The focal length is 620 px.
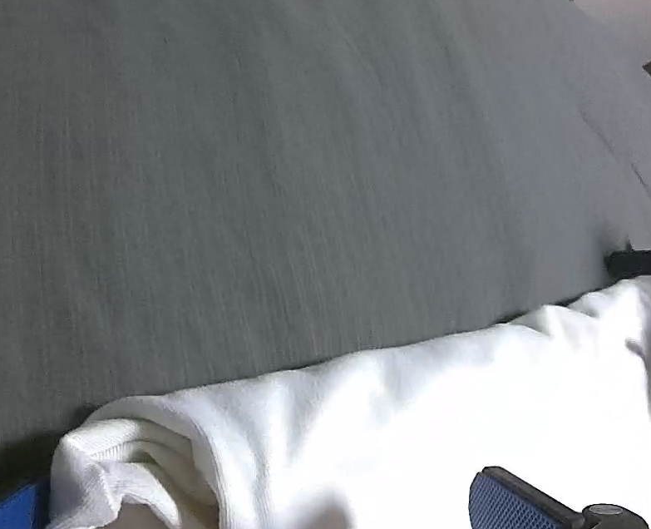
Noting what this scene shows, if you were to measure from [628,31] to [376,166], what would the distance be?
264.9cm

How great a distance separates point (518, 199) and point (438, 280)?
93mm

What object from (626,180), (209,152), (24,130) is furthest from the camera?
(626,180)

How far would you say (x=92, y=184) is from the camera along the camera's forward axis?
0.152 m

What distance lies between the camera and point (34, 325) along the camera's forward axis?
13.0 centimetres

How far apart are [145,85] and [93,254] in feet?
0.195

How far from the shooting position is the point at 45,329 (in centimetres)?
13.1

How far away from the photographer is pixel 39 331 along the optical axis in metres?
0.130

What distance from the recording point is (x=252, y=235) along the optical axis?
0.181 meters

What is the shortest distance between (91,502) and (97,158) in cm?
8.8

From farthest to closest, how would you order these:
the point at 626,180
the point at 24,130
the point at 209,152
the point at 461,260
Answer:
the point at 626,180, the point at 461,260, the point at 209,152, the point at 24,130

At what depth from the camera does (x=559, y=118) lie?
0.377m

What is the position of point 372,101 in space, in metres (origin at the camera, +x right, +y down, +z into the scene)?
(0.020, -0.066, 0.245)

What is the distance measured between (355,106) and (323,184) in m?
0.045

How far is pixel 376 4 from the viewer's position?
274mm

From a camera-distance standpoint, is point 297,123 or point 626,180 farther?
point 626,180

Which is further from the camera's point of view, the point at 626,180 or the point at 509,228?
the point at 626,180

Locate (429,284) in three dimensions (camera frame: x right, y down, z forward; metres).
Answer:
(0.039, 0.007, 0.228)

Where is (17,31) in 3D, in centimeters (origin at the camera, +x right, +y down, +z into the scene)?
(-8.5, -6.9, 15.3)

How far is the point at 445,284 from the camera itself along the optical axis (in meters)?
0.235

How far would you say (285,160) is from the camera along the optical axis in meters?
0.201

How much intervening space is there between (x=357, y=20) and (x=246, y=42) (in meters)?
0.070

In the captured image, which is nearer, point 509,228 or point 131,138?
point 131,138
